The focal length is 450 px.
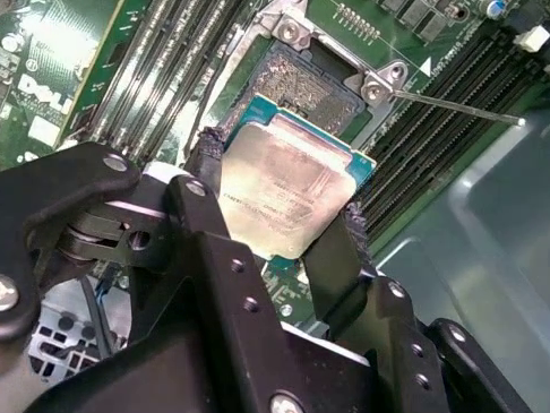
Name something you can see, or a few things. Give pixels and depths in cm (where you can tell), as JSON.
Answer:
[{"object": "locking lever", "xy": [457, 108]}, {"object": "cpu", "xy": [297, 175], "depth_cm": 14.2}]

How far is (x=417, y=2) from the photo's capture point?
7.31 inches

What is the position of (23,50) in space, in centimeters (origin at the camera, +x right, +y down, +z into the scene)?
(-11.1, -6.9, 19.2)

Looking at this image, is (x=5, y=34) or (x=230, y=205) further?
(x=5, y=34)

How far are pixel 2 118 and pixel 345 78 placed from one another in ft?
0.532

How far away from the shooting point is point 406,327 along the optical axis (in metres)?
0.104

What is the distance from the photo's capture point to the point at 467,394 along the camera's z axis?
0.335 ft

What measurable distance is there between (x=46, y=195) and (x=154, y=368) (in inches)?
1.56

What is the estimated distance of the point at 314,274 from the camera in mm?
149

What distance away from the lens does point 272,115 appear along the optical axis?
0.138 meters

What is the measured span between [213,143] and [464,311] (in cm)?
13.0

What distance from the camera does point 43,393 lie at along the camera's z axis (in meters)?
0.056

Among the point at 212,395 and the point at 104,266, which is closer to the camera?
the point at 212,395

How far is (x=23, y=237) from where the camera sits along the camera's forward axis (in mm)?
69

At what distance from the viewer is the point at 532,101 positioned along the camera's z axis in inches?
8.54

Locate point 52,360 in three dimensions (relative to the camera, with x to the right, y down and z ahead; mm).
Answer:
(-142, 98, 271)

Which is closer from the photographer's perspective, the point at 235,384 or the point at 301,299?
the point at 235,384
